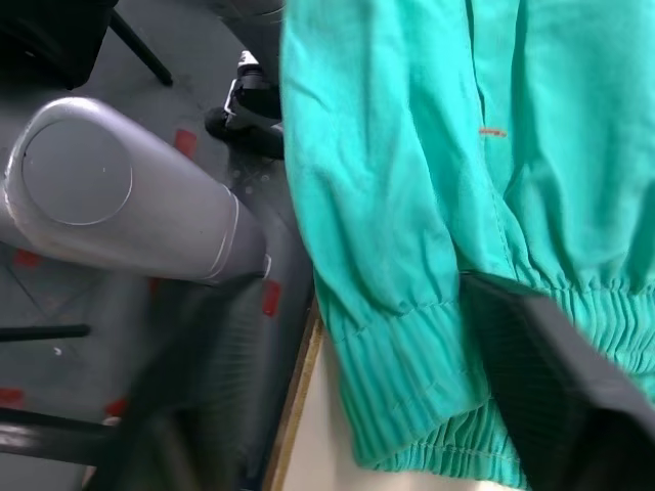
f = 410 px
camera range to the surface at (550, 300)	0.08 meters
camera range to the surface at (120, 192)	0.21 meters
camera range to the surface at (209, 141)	0.86 meters
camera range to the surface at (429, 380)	0.09 meters
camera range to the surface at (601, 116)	0.11 meters
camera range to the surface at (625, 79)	0.11 meters
